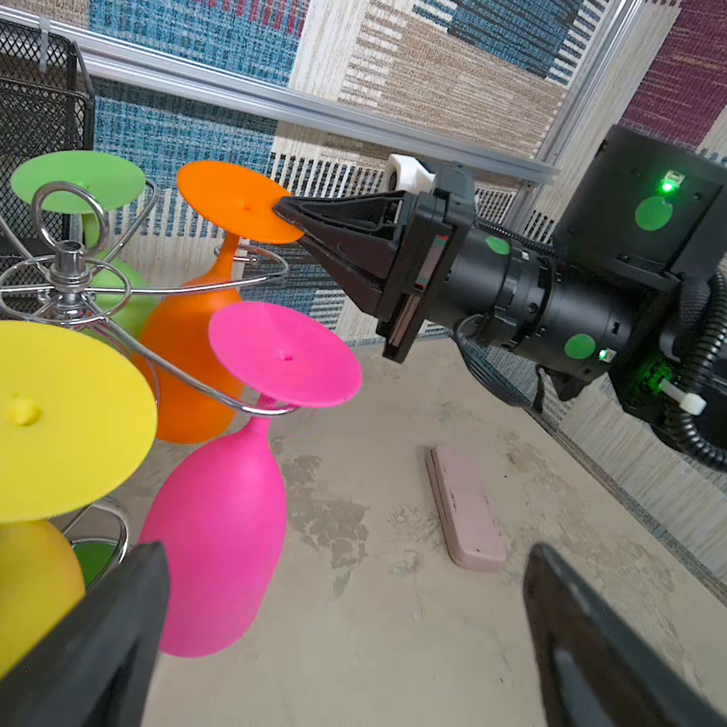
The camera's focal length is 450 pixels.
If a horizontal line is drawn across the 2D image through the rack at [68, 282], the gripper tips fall below it.
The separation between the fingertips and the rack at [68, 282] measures 0.18 metres.
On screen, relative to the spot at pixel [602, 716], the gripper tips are higher.
